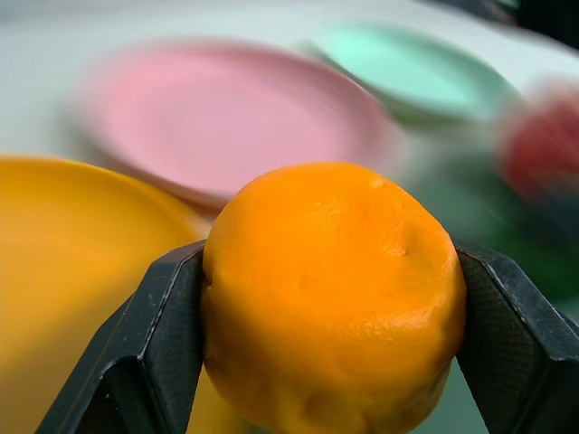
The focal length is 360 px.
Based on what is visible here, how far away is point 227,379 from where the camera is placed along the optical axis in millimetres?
77

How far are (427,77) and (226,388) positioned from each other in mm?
405

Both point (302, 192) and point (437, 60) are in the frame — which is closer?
point (302, 192)

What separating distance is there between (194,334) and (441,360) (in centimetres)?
5.2

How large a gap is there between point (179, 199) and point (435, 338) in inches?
5.56

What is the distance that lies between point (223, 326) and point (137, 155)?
151 millimetres

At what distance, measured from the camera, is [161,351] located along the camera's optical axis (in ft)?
0.203

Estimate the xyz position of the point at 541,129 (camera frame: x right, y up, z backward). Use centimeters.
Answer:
(15.5, 5.5, -21.7)

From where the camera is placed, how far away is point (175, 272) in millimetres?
72

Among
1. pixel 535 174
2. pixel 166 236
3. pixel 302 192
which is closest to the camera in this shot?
pixel 302 192

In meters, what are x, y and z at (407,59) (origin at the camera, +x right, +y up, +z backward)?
(0.140, 0.190, -0.420)

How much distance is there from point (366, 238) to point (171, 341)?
45 millimetres

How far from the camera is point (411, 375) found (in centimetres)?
6.7

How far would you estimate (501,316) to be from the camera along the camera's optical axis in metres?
0.066

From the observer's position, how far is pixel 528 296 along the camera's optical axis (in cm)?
6.6

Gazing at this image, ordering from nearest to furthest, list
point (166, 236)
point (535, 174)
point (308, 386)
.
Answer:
point (308, 386) → point (166, 236) → point (535, 174)

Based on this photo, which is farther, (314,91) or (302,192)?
(314,91)

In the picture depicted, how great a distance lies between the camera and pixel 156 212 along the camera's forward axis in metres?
0.166

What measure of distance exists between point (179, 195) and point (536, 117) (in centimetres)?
22.4

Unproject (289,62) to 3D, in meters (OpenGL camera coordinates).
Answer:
(0.000, 0.134, -0.304)

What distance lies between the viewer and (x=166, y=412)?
0.206ft

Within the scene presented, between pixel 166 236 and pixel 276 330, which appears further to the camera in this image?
pixel 166 236

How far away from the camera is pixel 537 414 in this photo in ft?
0.197
